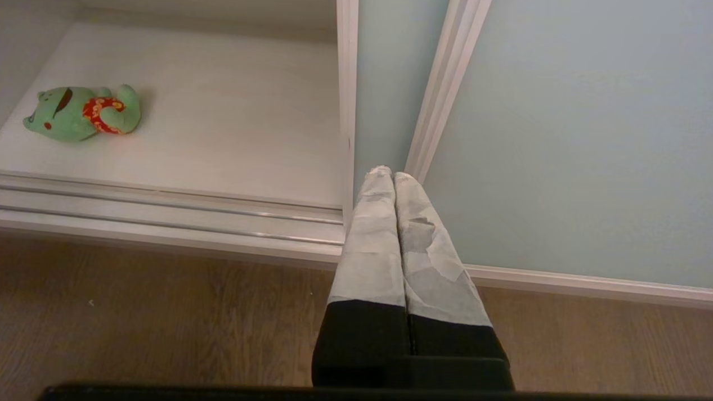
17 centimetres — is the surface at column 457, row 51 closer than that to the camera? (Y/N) N
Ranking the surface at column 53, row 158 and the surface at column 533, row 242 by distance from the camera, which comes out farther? It's the surface at column 53, row 158.
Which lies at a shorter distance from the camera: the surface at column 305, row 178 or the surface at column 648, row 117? the surface at column 648, row 117
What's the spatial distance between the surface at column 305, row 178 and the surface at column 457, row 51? Just about 52.3 centimetres.
